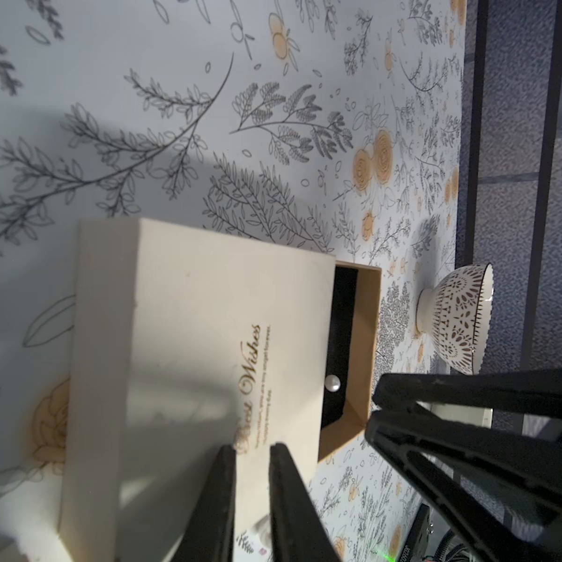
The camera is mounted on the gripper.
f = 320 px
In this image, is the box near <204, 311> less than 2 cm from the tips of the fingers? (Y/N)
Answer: N.
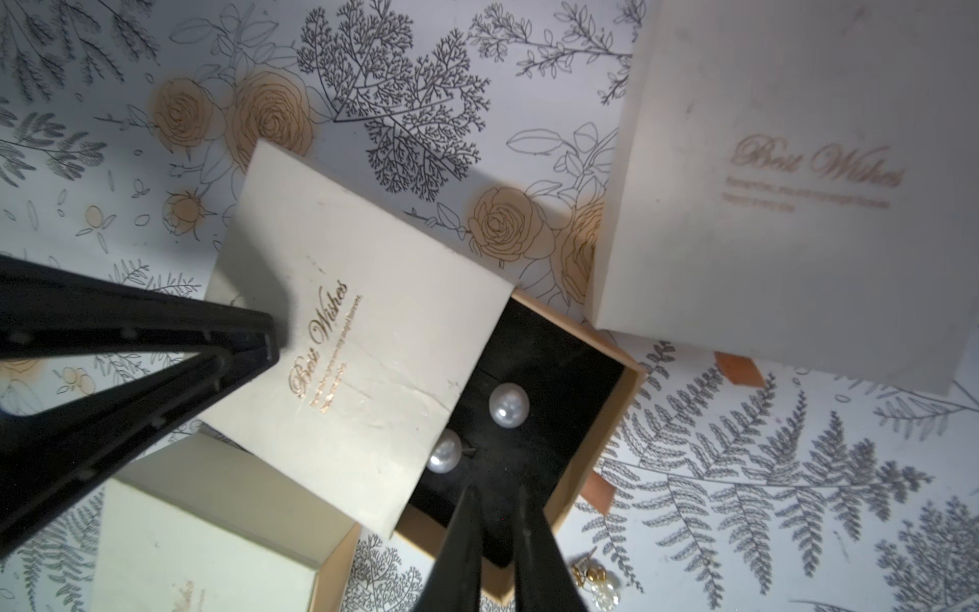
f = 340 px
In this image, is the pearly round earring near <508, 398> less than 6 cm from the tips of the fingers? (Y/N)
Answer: Y.
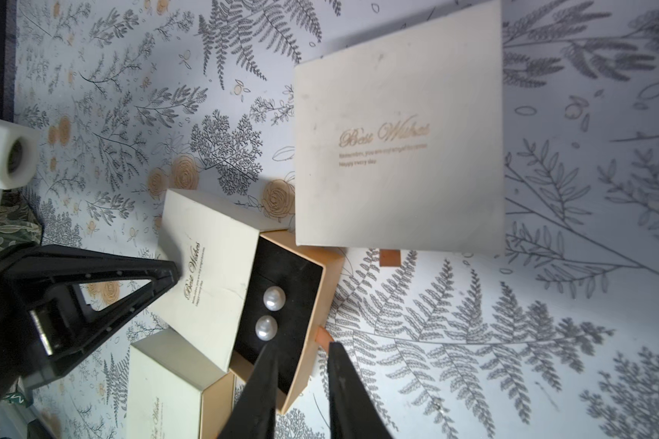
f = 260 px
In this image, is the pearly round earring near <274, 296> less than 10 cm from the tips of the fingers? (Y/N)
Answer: Y.
